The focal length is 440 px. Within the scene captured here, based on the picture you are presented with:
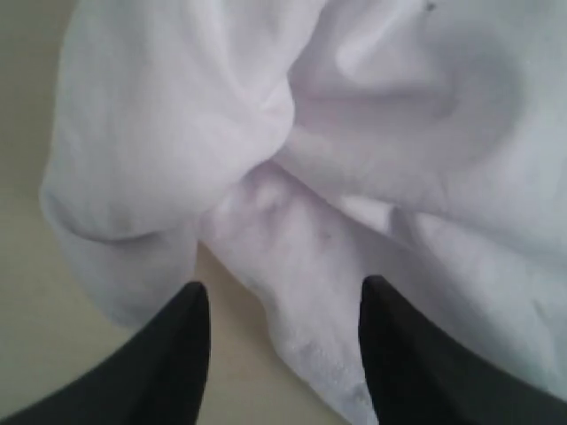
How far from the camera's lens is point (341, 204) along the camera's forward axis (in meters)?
0.185

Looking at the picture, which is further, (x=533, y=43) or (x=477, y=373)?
(x=533, y=43)

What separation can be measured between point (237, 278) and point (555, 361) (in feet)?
0.424

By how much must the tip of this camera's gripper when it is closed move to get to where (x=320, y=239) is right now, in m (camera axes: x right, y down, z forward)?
(0.015, -0.014, 0.070)

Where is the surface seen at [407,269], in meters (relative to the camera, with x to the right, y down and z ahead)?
(0.051, 0.031, 0.178)

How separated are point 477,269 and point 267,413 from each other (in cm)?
11.3

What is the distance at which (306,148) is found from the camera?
188 mm

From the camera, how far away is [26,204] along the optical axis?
0.243 meters

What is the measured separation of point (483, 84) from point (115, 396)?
15.8 centimetres

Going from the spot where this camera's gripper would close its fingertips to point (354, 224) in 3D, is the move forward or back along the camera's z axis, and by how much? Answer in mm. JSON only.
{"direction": "forward", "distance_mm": 65}

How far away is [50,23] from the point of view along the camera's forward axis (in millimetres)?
231

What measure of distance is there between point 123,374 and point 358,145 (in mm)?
132

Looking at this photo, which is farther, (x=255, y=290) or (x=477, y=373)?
(x=255, y=290)

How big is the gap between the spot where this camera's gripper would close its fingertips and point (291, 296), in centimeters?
7.4

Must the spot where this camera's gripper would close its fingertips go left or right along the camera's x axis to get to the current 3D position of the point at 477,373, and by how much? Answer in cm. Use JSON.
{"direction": "right", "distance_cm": 3.1}

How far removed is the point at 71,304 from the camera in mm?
237

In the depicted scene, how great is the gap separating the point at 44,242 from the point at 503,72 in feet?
0.775

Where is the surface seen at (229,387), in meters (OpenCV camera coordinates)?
(-0.025, 0.091, 0.207)

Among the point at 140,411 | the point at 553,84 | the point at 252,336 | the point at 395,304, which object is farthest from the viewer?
the point at 252,336

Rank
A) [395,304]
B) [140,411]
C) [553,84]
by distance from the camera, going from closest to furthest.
[140,411] → [395,304] → [553,84]

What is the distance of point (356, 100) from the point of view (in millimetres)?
183

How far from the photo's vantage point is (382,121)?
0.178m

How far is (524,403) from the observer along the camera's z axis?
0.209 ft

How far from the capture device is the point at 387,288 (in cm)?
10.9

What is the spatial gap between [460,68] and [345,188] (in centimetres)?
6.3

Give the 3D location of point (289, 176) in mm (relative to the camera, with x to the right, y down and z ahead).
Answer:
(3, -8, 193)
